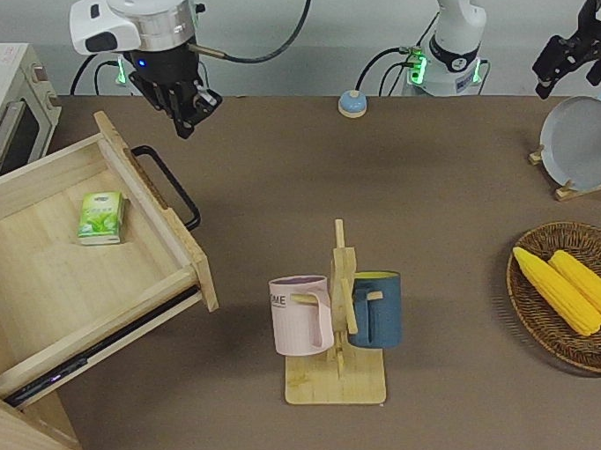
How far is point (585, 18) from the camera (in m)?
0.688
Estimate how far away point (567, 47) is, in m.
0.706
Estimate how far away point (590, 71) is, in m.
0.805
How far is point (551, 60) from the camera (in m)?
0.717
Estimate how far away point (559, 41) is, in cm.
70.3
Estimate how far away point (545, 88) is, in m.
0.767
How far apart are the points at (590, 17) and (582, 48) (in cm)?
4.5
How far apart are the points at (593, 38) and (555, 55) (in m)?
0.047
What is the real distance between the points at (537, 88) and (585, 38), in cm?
9.8
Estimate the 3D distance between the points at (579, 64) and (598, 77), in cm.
9.1
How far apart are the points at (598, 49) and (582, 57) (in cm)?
2.7
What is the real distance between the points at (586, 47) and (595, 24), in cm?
4.1
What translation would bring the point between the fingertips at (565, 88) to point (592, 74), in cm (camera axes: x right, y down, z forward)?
4.2, -2.1, 0.2
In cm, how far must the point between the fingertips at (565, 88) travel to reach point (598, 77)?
4.9
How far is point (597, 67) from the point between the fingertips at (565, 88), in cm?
5.2
